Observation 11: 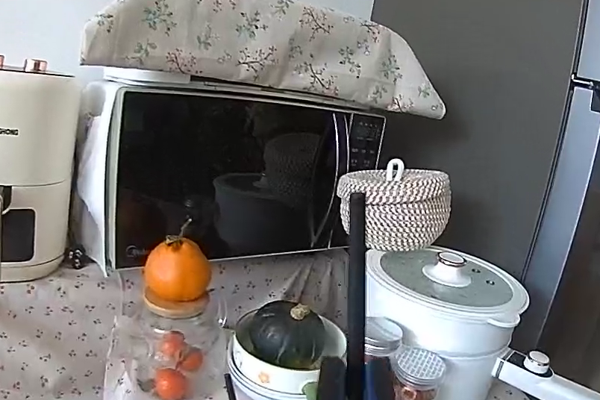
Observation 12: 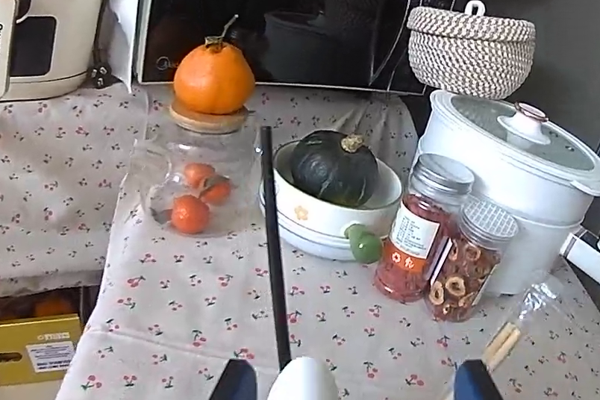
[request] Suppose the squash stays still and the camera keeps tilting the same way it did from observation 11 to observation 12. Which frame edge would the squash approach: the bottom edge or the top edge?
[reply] The top edge.
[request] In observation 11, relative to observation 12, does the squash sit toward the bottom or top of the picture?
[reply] Bottom.
